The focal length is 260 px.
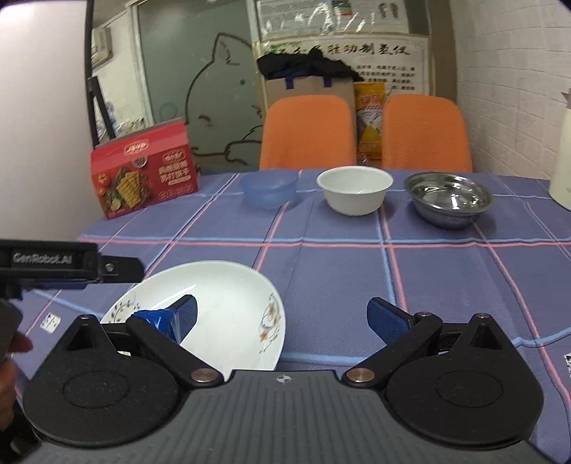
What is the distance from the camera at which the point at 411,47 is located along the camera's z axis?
3.291ft

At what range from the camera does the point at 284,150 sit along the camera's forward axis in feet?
3.21

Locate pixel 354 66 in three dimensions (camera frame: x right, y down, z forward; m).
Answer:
(0.356, -0.859, 1.153)

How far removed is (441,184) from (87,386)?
0.46 metres

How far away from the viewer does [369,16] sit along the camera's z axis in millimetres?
974

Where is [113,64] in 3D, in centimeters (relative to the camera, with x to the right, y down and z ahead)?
(-127.2, -125.5, 137.6)

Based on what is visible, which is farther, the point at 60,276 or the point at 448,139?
the point at 448,139

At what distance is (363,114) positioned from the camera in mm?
1173

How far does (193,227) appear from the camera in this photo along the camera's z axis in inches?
16.33

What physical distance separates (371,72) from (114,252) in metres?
1.36

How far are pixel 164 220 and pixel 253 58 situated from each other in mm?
1249

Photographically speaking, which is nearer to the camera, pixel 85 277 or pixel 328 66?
pixel 85 277

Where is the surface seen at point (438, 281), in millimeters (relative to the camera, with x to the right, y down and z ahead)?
(165, 52, 250)

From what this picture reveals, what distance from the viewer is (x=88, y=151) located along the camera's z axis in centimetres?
61.0

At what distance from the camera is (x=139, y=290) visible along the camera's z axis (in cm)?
24.2

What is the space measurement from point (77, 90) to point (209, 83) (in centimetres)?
103.2

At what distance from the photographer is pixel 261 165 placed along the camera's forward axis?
1.02 metres

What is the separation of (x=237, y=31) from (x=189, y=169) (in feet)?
3.93

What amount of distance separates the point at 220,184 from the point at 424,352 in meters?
0.56

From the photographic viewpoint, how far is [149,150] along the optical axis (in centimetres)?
48.1

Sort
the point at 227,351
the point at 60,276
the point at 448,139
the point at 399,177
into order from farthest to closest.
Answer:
the point at 448,139 → the point at 399,177 → the point at 227,351 → the point at 60,276

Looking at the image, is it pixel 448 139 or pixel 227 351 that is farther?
pixel 448 139

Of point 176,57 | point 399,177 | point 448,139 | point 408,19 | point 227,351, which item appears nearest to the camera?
point 227,351
